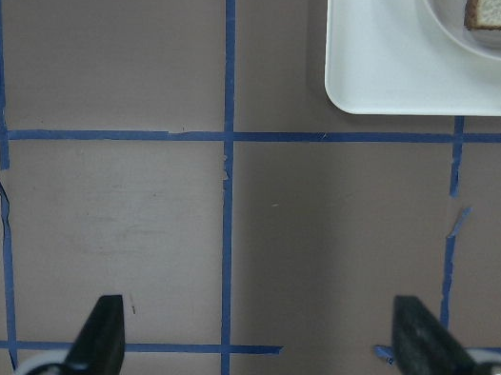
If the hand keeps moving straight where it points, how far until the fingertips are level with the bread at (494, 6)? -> About 27.7 cm
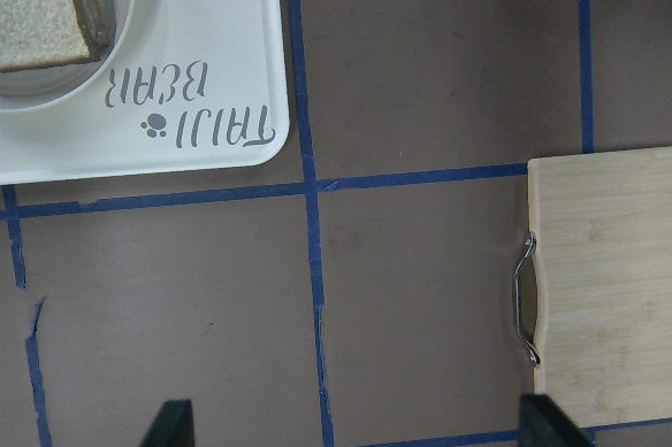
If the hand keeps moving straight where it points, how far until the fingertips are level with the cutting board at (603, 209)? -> About 29.2 cm
